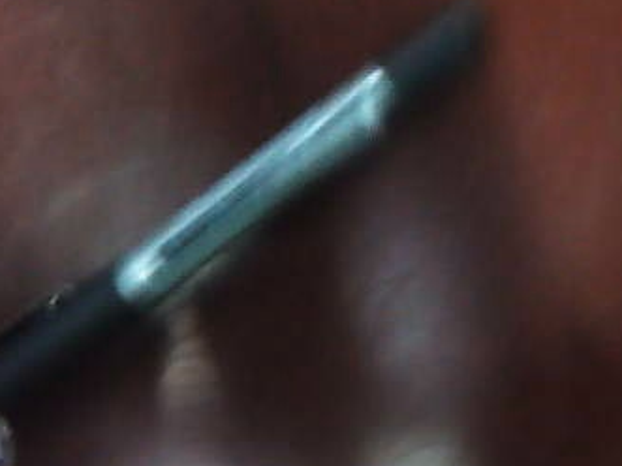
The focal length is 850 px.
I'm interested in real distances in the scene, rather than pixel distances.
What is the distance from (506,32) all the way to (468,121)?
0.019 meters

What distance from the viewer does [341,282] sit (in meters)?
0.163

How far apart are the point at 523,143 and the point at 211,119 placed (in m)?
0.060

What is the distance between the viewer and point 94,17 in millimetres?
162

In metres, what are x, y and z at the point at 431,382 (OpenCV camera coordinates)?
(0.023, 0.029, 0.163)

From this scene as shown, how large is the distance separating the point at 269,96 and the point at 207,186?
0.068 ft

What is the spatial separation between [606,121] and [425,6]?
0.042 metres

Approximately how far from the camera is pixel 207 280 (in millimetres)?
163

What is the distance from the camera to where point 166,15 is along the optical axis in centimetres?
16.2

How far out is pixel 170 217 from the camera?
0.534 ft

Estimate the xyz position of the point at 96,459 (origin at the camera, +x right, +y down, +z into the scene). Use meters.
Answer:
(-0.039, 0.042, 0.164)

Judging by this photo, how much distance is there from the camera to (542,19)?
0.529 feet

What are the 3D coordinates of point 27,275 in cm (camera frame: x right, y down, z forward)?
(-5.2, 0.8, 16.3)

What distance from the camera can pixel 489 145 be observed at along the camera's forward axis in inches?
6.38

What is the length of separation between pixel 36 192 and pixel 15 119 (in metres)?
0.014

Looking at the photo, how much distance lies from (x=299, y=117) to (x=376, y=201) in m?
0.022

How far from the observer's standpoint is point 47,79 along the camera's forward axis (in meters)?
0.162

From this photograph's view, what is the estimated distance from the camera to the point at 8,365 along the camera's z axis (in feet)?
0.526
